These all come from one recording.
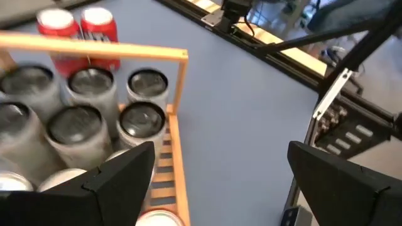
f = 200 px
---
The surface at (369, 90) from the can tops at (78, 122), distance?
3.001m.
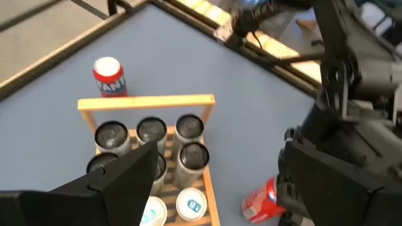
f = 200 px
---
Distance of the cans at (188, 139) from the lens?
0.371m.
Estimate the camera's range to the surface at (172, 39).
0.731m.
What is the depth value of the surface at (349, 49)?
0.242m.
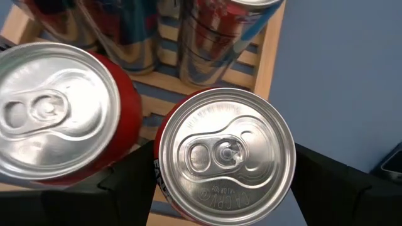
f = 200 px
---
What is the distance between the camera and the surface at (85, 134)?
0.077m.
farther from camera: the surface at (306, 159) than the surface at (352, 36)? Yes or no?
No.
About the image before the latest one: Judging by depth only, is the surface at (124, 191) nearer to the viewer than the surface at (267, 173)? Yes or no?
Yes.
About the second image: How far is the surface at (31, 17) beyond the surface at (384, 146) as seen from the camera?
1.672m.
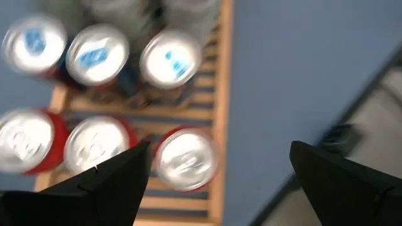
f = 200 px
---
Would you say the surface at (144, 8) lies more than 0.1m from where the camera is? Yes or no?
Yes.
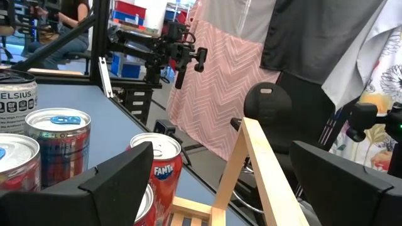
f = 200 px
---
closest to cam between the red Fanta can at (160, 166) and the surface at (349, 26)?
The red Fanta can at (160, 166).
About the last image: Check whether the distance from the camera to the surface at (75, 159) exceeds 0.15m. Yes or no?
Yes.
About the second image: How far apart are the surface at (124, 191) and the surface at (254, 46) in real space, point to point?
0.810m.
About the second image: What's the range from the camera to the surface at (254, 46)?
0.790m.
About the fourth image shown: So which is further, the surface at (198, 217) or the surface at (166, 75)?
The surface at (198, 217).
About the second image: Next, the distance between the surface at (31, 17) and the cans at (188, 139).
2.384m.
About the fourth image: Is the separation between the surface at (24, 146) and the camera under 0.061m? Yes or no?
No.
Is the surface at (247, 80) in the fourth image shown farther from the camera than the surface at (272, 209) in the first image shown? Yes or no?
No.
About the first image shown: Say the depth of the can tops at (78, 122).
0.217m.
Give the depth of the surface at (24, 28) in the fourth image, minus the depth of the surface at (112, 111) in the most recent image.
-0.435m.
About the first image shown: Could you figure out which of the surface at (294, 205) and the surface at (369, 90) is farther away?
The surface at (369, 90).
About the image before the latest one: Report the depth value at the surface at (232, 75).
0.322m.
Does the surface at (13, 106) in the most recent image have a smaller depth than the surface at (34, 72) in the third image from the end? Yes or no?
No.
